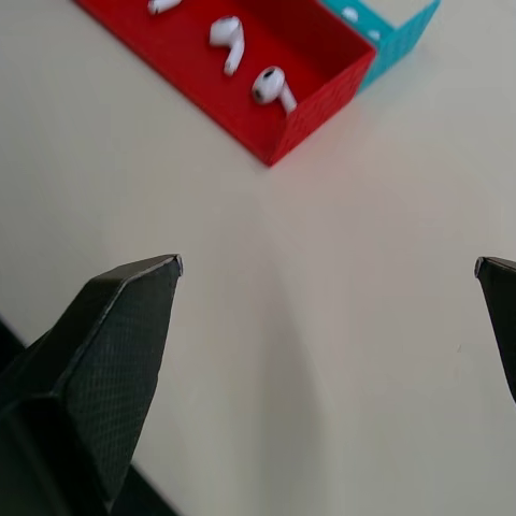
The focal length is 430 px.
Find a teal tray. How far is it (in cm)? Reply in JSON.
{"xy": [393, 43], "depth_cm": 25.9}
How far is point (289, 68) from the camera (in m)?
0.260
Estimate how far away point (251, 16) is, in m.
0.264
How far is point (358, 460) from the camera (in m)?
0.170
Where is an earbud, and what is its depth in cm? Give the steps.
Location: (271, 86)
Edges: (256, 100), (287, 86)
Span in pixels = √((287 − 256)² + (100 − 86)²) = 34 px
Real span ≈ 2.0 cm
Distance = focal length × real span ÷ span in pixels = 430 × 2.0 ÷ 34 = 25.3 cm
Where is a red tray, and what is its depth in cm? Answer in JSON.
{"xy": [296, 51], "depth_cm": 25.9}
